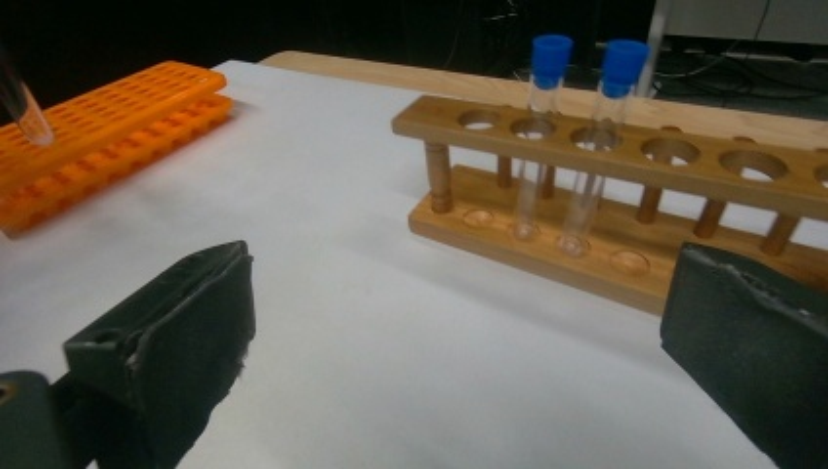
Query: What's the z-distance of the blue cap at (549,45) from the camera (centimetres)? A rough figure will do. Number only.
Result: 18
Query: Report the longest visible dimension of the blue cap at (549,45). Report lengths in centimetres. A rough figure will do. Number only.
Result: 2
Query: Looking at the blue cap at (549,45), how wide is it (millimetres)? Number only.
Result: 15
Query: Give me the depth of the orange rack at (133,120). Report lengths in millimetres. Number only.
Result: 391
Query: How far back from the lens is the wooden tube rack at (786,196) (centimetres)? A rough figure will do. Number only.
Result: 15
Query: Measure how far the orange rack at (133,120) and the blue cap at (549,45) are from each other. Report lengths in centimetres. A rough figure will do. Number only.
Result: 38
